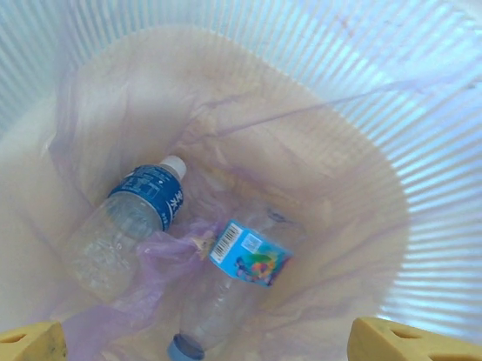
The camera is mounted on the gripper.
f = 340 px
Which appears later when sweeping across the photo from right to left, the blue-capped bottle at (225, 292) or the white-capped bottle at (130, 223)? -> The white-capped bottle.
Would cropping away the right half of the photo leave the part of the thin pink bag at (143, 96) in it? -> Yes.
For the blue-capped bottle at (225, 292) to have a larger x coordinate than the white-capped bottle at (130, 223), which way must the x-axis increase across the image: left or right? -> Right.
